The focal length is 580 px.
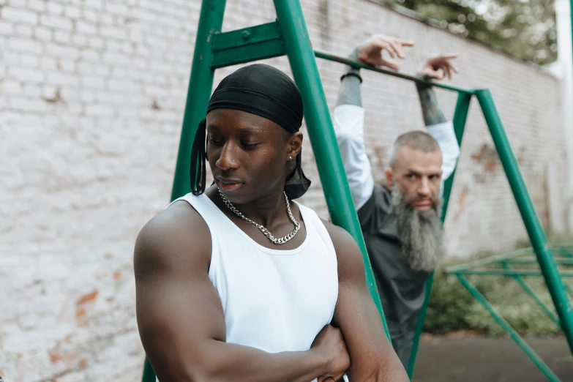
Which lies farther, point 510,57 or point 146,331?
point 510,57

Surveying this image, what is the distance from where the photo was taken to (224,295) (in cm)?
129

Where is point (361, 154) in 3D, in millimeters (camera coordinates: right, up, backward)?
(299, 144, -2295)

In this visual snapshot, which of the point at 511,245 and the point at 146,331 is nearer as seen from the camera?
the point at 146,331

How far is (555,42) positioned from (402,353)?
20.8 m

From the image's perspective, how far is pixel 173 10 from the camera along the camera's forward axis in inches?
162

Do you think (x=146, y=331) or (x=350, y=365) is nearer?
(x=146, y=331)

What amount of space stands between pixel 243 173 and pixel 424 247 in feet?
4.62

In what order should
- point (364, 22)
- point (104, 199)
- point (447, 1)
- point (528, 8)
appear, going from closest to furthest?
point (104, 199) < point (364, 22) < point (447, 1) < point (528, 8)

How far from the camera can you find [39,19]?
330 cm

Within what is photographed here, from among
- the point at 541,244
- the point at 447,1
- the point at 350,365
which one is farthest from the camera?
the point at 447,1

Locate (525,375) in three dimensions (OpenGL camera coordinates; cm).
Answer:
(193, -150, -468)

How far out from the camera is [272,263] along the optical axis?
4.52 feet

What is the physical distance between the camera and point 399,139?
2.65 m

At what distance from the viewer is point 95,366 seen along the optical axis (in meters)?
3.60

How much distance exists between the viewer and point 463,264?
7.46m

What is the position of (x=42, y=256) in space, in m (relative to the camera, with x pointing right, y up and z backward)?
(-1.40, -0.37, -3.30)

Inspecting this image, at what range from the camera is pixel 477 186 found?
8.65 metres

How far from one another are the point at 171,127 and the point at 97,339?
1.49 metres

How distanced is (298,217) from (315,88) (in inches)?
14.4

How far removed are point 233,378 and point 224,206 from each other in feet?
1.39

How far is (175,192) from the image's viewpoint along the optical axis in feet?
5.99

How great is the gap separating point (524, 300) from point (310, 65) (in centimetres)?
599
